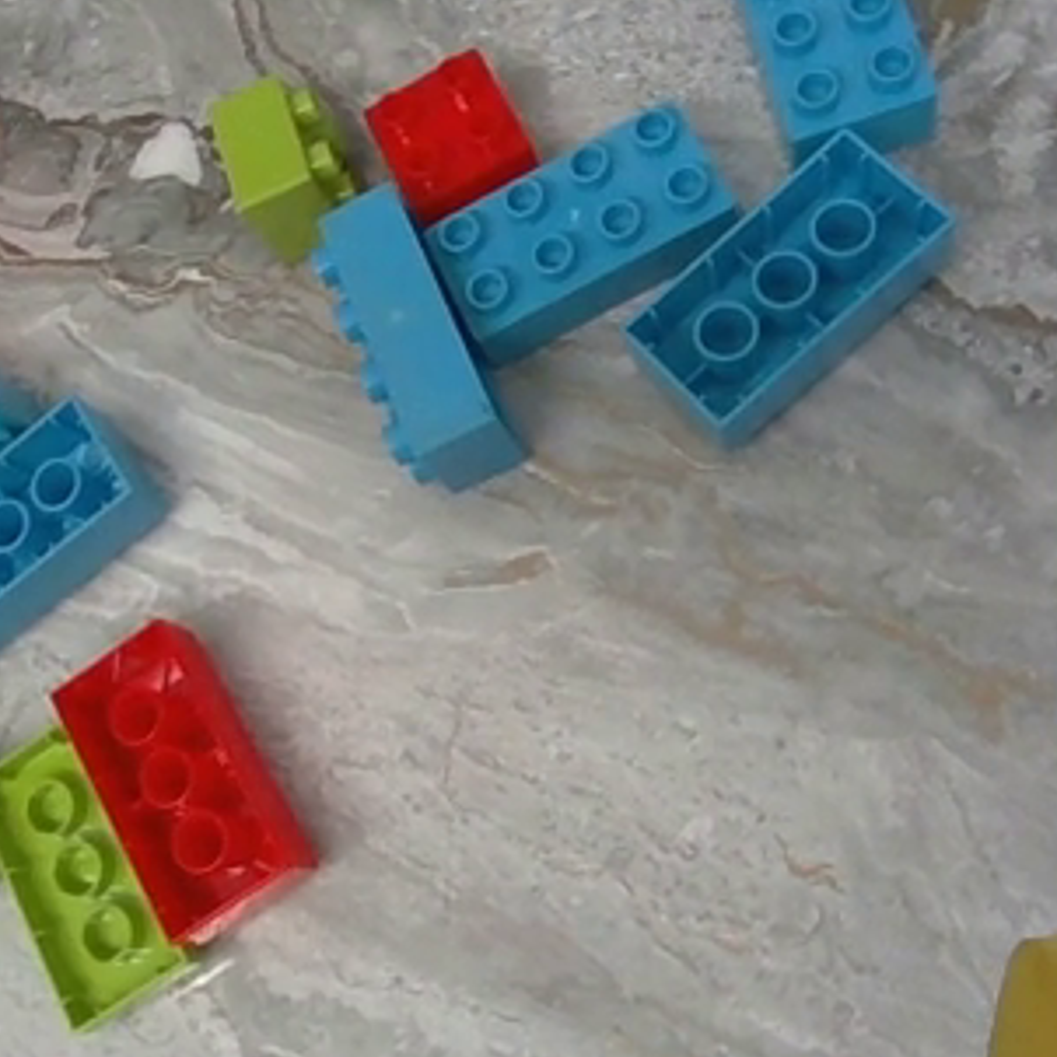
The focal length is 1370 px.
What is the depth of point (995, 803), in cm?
26.4
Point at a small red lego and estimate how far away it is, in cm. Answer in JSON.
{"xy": [446, 131], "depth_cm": 32.1}
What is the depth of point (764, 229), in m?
0.290
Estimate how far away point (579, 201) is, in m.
0.305
